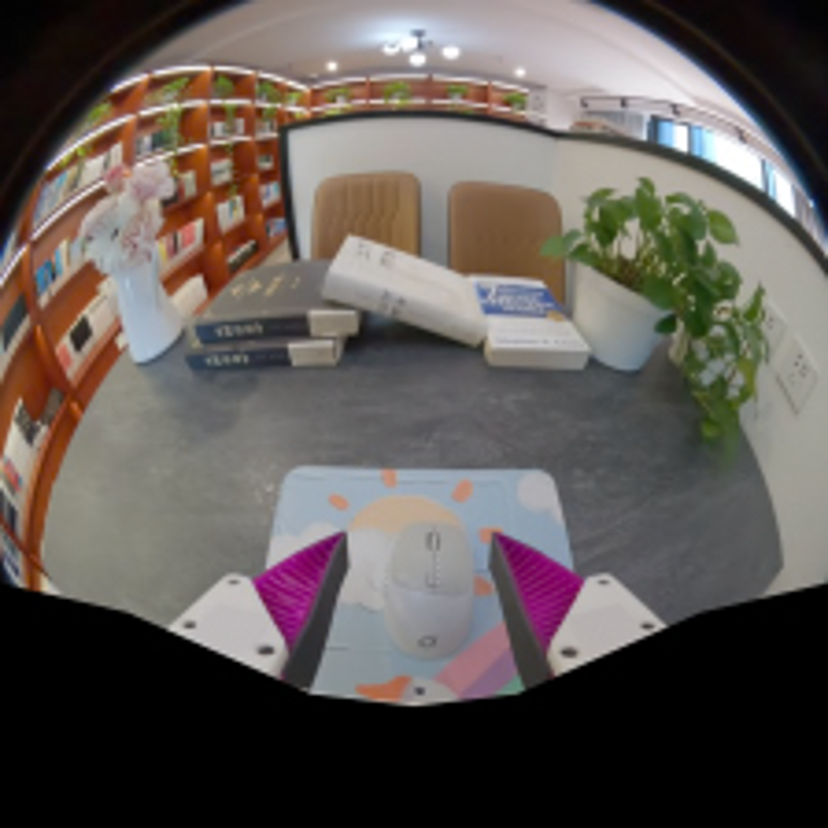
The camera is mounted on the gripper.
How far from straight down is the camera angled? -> 42 degrees
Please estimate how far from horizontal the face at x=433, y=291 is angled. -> 22 degrees
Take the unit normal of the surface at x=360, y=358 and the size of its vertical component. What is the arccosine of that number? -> 0 degrees
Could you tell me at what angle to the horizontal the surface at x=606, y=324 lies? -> 83 degrees
